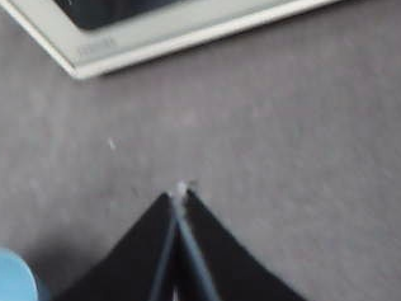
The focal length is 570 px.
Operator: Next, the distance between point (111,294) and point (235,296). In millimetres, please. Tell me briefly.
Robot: approx 18 mm
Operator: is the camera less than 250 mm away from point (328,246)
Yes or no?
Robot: no
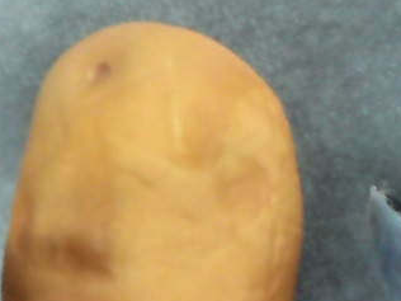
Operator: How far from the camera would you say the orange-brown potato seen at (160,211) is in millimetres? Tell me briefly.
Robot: 97 mm.
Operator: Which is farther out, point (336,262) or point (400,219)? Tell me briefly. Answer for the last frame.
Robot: That would be point (336,262).
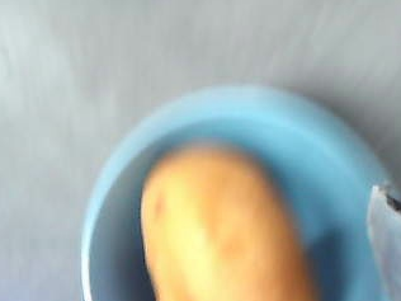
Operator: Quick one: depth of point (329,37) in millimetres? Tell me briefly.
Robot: I'd say 271 mm.
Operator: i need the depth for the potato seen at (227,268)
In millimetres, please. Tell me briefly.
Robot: Maybe 219 mm.
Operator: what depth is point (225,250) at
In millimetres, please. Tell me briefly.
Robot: 219 mm from the camera.
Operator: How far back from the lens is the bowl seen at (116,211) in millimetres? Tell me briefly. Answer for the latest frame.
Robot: Its depth is about 240 mm.
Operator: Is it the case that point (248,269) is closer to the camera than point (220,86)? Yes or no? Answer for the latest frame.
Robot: yes
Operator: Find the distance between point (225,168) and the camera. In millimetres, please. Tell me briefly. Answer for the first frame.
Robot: It's roughly 445 mm from the lens.
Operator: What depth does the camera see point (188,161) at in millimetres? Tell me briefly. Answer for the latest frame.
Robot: Maybe 233 mm.
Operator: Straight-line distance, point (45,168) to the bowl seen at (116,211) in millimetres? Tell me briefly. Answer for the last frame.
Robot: 76 mm or so.
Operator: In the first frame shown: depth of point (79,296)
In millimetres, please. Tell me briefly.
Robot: About 86 mm.
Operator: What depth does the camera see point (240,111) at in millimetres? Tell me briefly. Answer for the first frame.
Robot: It's 468 mm away.
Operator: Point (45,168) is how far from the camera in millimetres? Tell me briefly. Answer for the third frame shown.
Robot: 299 mm, roughly.
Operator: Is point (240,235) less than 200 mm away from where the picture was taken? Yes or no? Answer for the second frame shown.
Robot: yes
